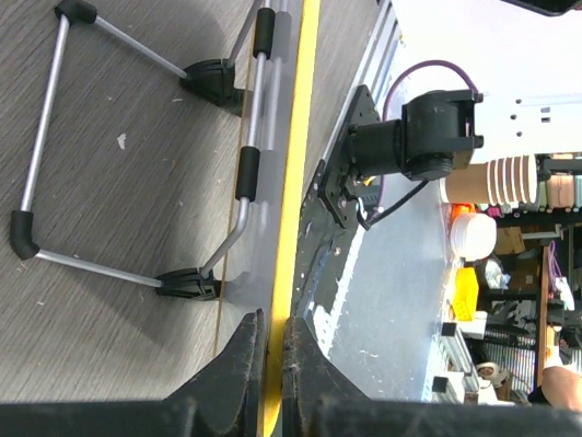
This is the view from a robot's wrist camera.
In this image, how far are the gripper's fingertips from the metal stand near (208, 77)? 10.3 inches
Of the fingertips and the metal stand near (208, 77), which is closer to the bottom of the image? the fingertips
